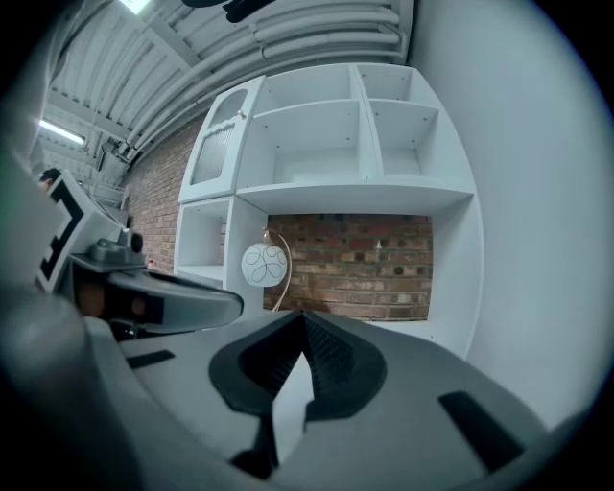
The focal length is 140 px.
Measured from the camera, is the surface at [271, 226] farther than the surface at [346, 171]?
yes
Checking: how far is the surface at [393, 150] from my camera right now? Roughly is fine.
53cm
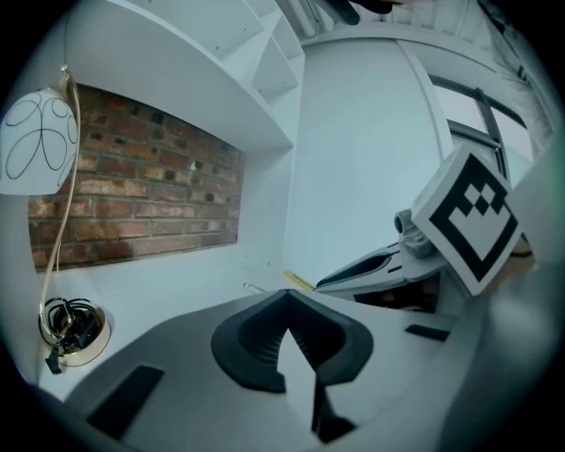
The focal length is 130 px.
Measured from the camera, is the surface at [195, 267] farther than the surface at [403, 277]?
yes
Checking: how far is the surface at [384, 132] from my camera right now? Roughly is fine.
36cm
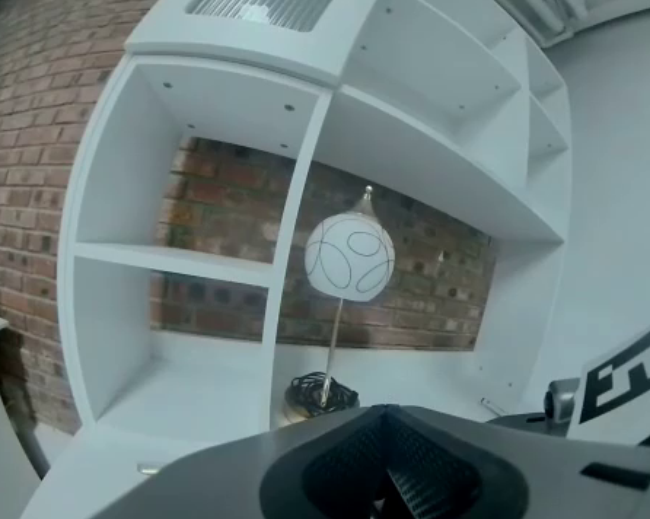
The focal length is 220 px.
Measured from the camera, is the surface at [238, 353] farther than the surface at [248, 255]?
no
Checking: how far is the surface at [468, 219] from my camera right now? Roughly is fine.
55cm
